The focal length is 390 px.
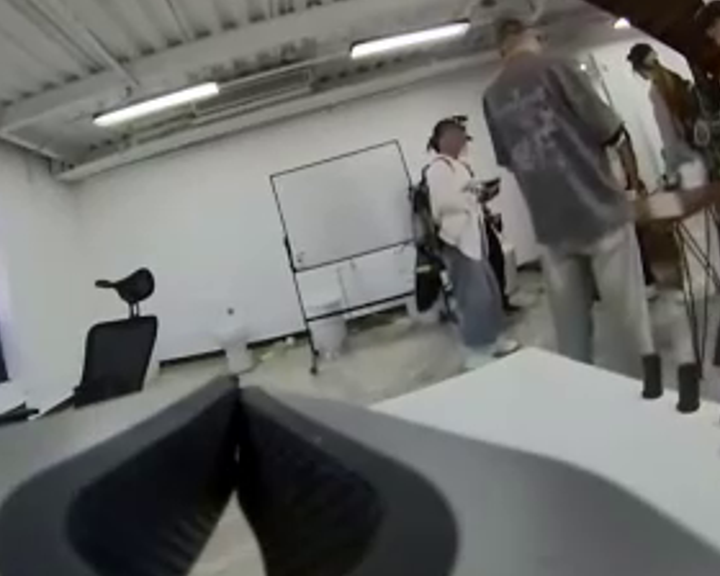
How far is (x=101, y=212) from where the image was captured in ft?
12.194

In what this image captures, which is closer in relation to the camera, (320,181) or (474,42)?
(320,181)

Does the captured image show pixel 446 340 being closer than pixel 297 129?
Yes

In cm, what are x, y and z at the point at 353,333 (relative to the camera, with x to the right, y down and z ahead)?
(-6.1, 47.4, 425.3)

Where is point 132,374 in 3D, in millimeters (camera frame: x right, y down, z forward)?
(-895, 399, 1435)

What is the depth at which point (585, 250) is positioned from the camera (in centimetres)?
142.4

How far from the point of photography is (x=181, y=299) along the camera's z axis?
399.9cm

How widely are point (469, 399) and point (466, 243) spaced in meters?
1.454

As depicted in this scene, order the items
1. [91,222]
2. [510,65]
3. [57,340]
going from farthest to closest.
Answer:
[91,222], [57,340], [510,65]

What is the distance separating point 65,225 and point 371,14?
12.750 ft

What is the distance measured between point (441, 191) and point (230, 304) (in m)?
2.680

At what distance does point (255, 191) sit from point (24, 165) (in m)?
2.527

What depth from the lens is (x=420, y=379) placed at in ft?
9.034

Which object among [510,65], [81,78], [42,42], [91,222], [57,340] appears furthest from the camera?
[91,222]

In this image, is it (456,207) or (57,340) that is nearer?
(456,207)

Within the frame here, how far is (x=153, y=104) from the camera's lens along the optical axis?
8.598 feet

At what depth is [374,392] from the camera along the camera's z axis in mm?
2704

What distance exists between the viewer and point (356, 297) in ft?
14.194

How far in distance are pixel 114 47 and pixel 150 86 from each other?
26.29 inches

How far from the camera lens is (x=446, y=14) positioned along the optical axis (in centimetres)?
333.2

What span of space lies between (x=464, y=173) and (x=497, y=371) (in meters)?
1.479

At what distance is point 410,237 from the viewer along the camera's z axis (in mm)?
3460

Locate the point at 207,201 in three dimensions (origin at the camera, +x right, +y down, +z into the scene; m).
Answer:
(-1.641, -0.903, 3.914)
